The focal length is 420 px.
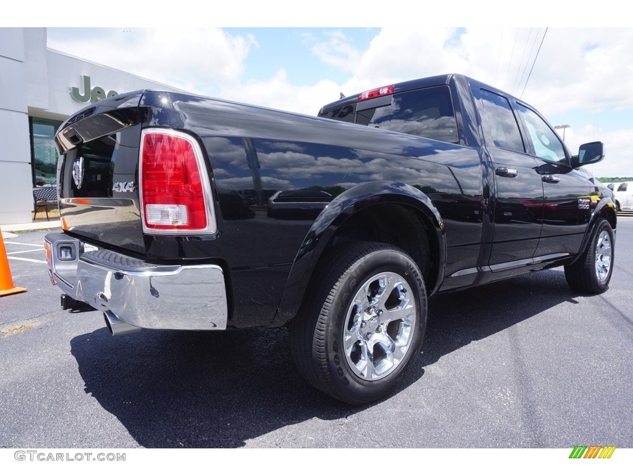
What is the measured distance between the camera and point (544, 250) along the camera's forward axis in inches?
144

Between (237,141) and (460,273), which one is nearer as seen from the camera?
(237,141)

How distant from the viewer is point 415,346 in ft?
8.09

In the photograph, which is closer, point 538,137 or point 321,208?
point 321,208

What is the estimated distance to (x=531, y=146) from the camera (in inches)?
148

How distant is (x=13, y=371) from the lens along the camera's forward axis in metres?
2.60

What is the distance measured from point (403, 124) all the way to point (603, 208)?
2649 millimetres

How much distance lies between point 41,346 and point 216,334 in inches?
48.3

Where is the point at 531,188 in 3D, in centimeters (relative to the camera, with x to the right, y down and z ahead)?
(173, -39, 336)

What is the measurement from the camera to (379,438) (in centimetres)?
199

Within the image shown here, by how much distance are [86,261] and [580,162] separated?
4.38m

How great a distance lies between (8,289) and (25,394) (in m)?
2.59

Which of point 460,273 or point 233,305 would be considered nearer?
point 233,305

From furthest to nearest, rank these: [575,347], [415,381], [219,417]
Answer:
[575,347], [415,381], [219,417]

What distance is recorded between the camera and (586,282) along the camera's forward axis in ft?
14.7

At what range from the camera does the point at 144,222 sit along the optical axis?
173cm

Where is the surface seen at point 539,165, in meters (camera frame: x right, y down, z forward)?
(1.93, -0.62, 3.61)

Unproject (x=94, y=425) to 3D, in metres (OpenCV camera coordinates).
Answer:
(-1.09, 0.92, 2.04)

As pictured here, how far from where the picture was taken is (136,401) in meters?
2.27

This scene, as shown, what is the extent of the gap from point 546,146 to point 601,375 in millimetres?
2237

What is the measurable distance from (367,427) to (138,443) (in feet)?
3.58

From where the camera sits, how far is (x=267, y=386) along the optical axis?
8.03ft

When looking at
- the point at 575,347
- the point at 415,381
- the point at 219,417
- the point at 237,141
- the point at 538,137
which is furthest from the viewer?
the point at 538,137
